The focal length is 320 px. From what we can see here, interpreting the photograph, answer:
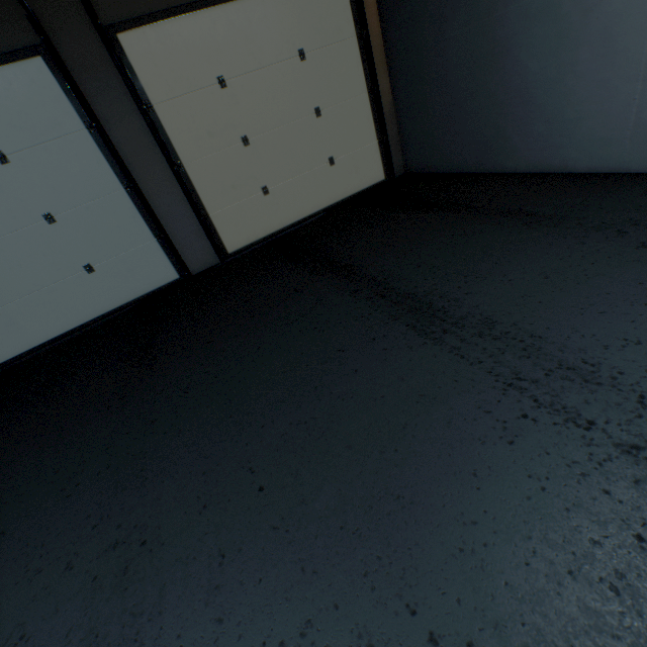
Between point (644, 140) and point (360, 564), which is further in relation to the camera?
point (644, 140)

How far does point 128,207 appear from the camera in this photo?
316cm

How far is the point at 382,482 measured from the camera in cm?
111

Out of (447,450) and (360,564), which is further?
(447,450)

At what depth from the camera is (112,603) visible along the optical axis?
3.51ft

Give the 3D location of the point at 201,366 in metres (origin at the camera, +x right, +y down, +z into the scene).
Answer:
(-0.78, 0.28, 2.07)

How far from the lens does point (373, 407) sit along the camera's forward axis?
1.38 m

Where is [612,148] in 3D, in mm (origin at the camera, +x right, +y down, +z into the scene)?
(2119, -1288, 2375)

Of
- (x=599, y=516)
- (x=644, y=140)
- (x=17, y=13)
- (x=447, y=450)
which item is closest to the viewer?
(x=599, y=516)

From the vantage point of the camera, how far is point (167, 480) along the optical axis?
1410 millimetres

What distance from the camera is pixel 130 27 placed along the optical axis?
271cm

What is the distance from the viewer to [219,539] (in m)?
1.13

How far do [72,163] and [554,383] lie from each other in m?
3.86

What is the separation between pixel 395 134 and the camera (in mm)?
4145

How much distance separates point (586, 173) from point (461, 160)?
49.7 inches

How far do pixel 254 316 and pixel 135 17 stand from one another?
107 inches

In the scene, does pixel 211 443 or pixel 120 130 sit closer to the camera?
pixel 211 443

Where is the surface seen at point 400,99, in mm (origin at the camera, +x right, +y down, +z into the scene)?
(918, -2658, 3840)

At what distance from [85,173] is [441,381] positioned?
3.46 meters

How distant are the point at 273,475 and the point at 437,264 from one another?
5.43ft

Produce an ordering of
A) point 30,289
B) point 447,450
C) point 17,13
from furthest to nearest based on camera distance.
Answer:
point 30,289 → point 17,13 → point 447,450

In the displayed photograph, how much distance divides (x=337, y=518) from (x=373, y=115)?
14.0 feet

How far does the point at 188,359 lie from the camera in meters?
2.20
